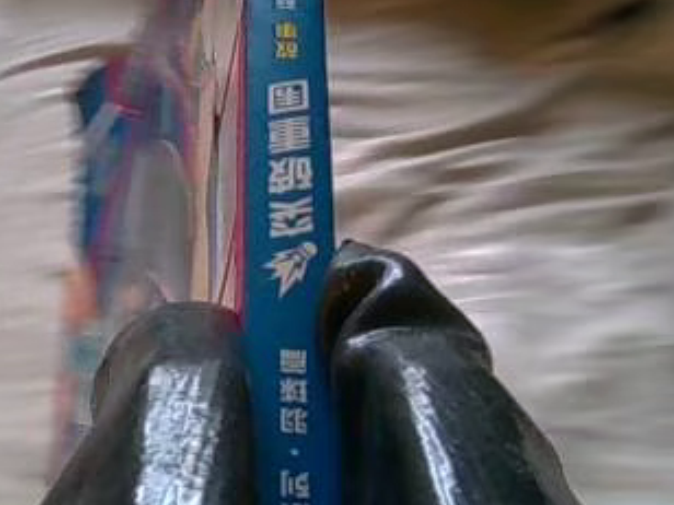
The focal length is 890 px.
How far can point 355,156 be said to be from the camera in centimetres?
65.6

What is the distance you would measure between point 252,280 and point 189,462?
0.026 metres

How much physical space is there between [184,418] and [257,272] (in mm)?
23

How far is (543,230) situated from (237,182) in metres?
0.534

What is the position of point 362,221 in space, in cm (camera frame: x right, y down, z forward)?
(1.5, -2.0, 60.5)

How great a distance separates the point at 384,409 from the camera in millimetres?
70

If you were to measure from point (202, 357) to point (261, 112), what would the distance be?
3.1 centimetres

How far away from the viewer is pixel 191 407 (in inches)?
2.57

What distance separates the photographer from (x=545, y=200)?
62.7 centimetres

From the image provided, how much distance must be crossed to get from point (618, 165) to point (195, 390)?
625 millimetres

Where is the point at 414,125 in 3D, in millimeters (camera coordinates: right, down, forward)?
(56, -96, 682)

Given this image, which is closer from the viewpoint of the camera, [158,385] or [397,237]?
[158,385]

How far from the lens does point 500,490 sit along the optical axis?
6.3 cm

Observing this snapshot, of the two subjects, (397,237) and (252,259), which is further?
(397,237)

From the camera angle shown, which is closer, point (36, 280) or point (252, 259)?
point (252, 259)

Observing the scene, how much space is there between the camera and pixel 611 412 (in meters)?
0.489

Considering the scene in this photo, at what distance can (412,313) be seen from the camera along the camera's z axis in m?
0.080

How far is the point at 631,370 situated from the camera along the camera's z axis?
0.512 m

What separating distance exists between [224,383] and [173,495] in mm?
12

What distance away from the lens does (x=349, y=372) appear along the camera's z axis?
0.076 meters

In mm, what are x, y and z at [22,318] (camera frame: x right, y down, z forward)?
(-202, 42, 540)
